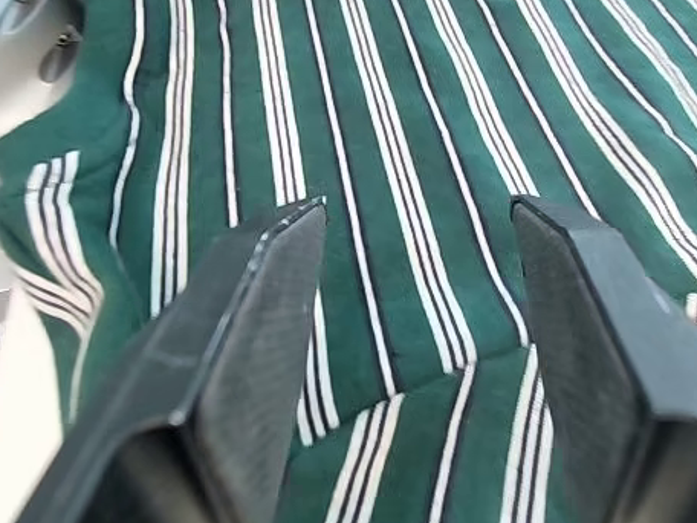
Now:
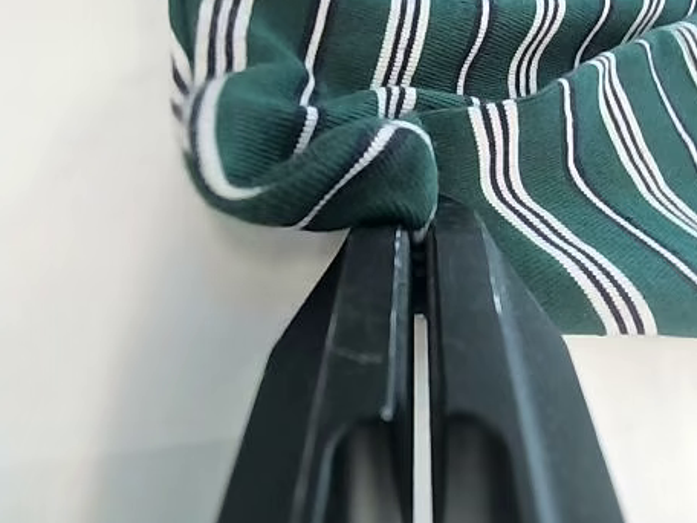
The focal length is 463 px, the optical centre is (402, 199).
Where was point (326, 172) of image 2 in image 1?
moved
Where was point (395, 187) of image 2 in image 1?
moved
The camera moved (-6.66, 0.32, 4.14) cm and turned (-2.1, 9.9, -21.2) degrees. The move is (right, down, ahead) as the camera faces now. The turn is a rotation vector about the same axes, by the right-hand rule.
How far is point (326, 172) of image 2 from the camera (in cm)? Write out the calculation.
Same point in image 1: it moved, so can't triangulate
Depth ≈ 7.9 cm
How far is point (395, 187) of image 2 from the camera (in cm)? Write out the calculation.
Same point in image 1: it moved, so can't triangulate
Depth ≈ 7.6 cm
